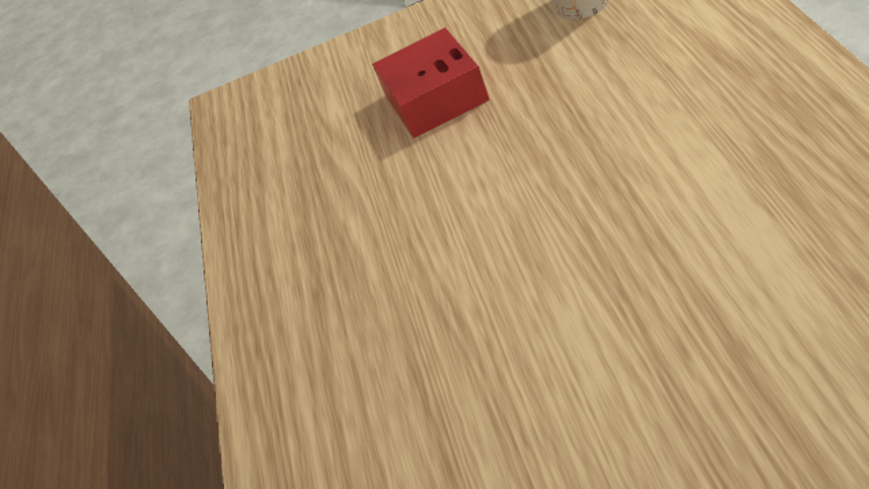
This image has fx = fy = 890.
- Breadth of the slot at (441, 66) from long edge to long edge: 11 millimeters
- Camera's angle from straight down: 46°
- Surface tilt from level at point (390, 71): 0°
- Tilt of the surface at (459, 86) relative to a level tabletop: 89°
